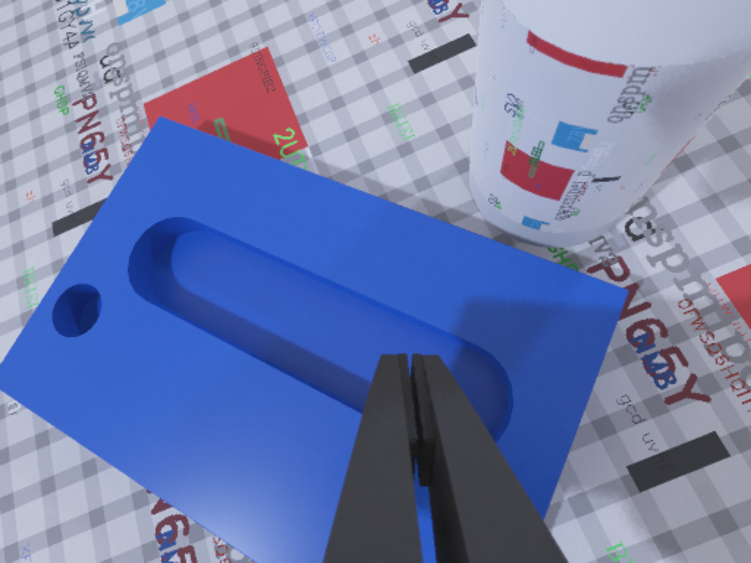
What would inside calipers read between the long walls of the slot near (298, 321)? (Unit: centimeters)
4
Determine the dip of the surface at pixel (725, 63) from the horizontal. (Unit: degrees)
90
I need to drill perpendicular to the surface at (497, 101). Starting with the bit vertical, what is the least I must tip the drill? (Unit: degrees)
90
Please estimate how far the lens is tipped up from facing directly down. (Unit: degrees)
19
